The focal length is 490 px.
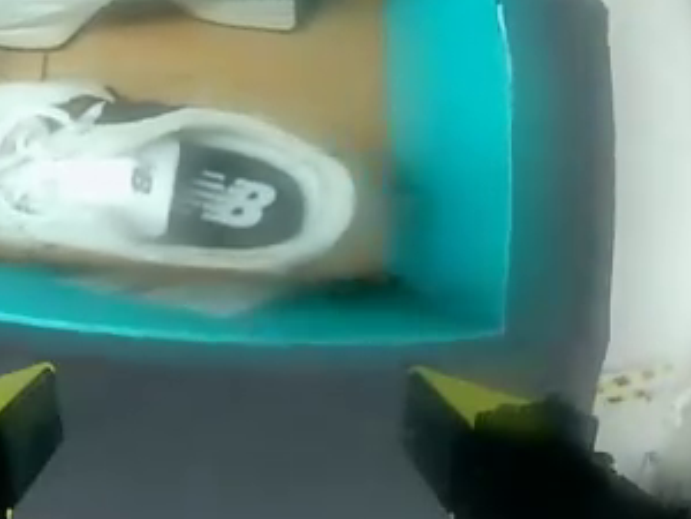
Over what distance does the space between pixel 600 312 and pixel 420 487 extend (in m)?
0.24

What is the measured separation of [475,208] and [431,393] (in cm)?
15.1

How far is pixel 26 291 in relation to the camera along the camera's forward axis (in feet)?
0.66

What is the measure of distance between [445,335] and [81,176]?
190 millimetres

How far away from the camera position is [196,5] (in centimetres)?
28.2

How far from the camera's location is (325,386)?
36.5 centimetres

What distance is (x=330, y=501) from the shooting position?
0.38 m

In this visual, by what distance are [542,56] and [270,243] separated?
30.9 centimetres

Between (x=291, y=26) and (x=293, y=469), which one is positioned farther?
(x=293, y=469)

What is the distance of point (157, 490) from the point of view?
1.106ft

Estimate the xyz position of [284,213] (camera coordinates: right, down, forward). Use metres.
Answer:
(-0.036, -0.027, 0.284)

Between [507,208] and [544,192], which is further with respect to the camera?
[544,192]

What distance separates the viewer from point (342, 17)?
1.085 ft

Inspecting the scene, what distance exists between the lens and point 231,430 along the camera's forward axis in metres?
0.35

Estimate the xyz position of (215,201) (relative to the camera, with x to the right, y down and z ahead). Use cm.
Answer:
(-7.5, -3.3, 27.4)

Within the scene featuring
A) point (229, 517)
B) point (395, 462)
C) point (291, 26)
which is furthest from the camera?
point (395, 462)

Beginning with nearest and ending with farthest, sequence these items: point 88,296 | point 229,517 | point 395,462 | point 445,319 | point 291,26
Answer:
point 88,296 < point 445,319 < point 291,26 < point 229,517 < point 395,462

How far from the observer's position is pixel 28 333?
0.29 meters

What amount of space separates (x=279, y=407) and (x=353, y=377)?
60 mm

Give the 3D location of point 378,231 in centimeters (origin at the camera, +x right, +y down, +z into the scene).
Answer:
(2.4, -2.0, 35.6)

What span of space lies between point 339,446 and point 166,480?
139 mm

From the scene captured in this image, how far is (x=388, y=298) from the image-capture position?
295 mm
